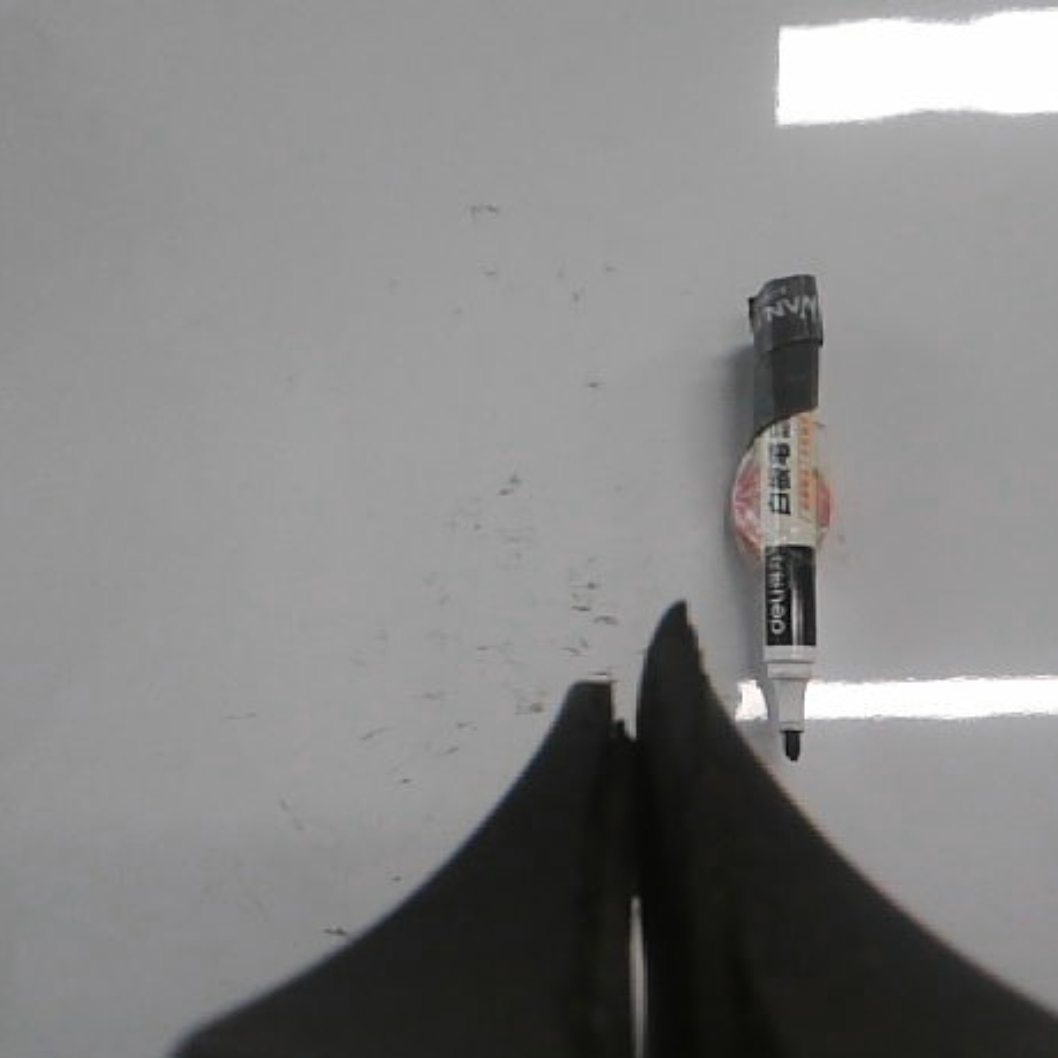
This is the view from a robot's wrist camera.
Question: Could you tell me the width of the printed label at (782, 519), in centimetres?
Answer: Somewhere near 1.5 centimetres.

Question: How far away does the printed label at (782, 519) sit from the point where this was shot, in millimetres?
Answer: 311 millimetres or so.

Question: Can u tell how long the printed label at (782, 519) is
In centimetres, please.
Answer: Maybe 3.4 centimetres.

